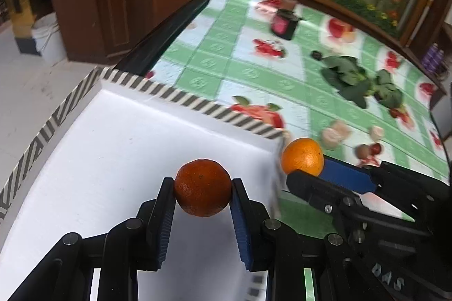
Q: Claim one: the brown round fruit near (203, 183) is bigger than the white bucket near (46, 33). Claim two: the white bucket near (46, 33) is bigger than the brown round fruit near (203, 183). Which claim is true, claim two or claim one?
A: claim two
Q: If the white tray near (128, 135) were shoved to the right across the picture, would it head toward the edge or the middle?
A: the middle
